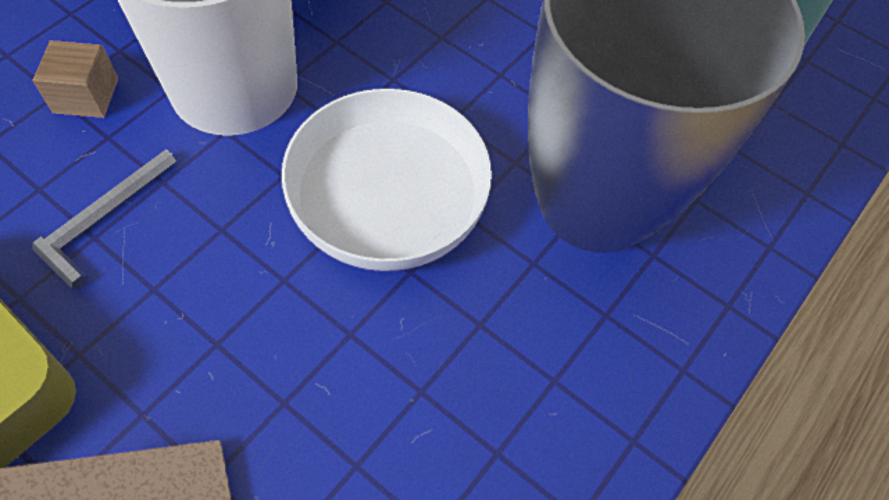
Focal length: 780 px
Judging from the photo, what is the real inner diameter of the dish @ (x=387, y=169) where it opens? About 9 centimeters.
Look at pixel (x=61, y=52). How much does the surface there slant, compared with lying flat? About 0 deg.
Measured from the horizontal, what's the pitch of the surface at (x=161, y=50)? About 86 deg.
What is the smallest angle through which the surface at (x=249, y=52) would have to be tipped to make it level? About 86 deg.
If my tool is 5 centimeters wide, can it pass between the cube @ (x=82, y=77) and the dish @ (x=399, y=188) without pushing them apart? Yep.
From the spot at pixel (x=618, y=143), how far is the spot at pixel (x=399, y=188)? About 13 centimeters.
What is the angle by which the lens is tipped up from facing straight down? About 29 deg.
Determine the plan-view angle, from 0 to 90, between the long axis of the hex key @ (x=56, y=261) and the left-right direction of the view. About 49 deg.
